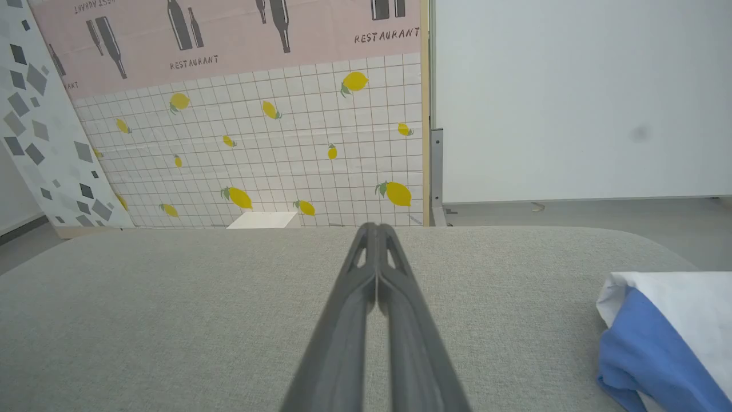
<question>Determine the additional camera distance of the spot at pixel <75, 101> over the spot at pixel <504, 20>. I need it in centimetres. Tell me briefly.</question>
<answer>It's 15.2cm deeper.</answer>
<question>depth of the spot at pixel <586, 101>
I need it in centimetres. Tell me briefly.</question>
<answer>It's about 88.3cm away.</answer>
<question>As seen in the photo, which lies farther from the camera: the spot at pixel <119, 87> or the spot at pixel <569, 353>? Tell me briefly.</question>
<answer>The spot at pixel <119, 87>.</answer>
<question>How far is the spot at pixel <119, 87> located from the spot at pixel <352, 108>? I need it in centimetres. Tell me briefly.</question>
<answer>Straight line: 81.8cm.</answer>
